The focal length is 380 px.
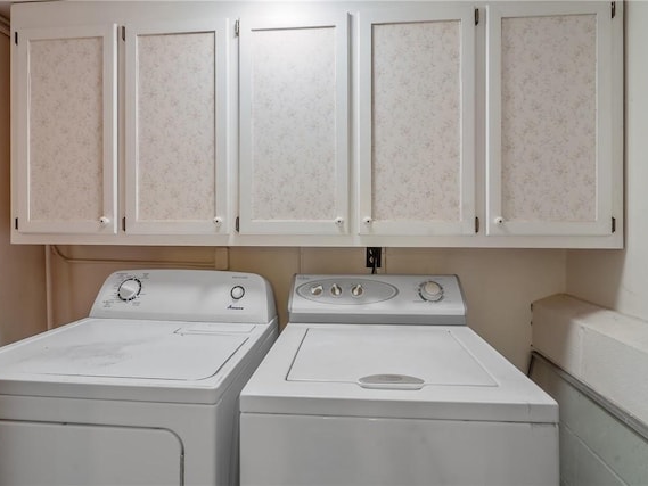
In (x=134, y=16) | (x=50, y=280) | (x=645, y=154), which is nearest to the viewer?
(x=645, y=154)

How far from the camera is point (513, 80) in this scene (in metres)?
1.37

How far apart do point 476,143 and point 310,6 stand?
82cm

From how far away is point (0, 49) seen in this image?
170 cm

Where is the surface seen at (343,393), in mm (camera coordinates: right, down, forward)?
(45, 350, 889)

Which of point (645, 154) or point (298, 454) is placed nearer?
point (298, 454)

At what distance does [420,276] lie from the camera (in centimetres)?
163

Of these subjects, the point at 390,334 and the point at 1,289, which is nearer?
the point at 390,334

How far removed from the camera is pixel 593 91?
134cm

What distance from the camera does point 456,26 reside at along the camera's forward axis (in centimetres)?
139

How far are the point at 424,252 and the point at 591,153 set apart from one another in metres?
0.74

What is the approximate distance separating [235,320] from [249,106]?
834mm

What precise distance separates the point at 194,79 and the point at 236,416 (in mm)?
1220

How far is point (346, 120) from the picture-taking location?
142cm

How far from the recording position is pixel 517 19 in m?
1.36

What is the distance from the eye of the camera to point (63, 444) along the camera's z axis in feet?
3.20

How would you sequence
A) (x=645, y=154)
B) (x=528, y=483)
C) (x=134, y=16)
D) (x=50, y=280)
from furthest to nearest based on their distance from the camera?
1. (x=50, y=280)
2. (x=134, y=16)
3. (x=645, y=154)
4. (x=528, y=483)

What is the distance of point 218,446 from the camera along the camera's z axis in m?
0.94

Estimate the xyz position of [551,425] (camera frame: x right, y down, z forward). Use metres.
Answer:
(0.50, 0.40, 0.83)

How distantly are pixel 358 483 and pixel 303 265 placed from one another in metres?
1.08

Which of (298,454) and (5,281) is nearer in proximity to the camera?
(298,454)

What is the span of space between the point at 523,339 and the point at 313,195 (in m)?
1.19

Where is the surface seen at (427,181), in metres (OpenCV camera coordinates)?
(0.38, -0.23, 1.41)
